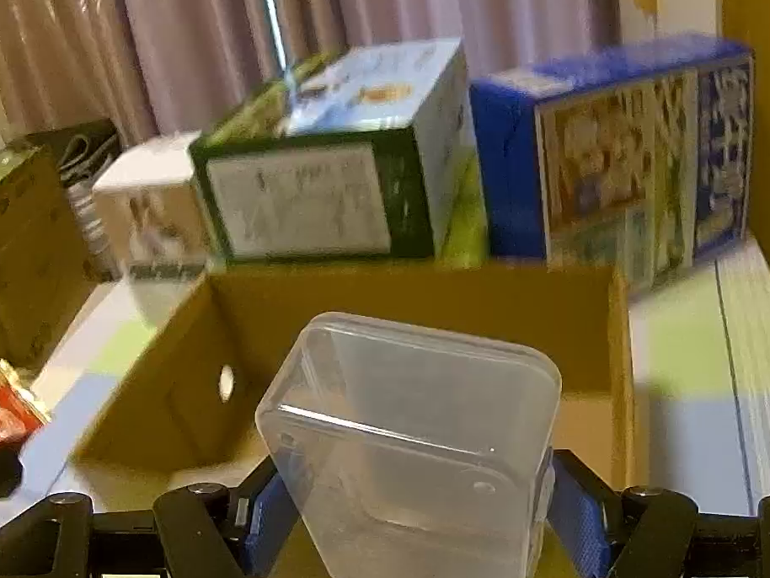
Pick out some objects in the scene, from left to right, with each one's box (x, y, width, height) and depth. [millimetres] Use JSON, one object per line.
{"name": "brown cardboard box", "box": [72, 262, 567, 246], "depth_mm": 478}
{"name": "white box", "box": [93, 132, 120, 148], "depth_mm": 578}
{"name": "green and white box", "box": [191, 39, 279, 223], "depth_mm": 473}
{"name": "blue box", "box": [470, 33, 284, 257], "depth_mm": 510}

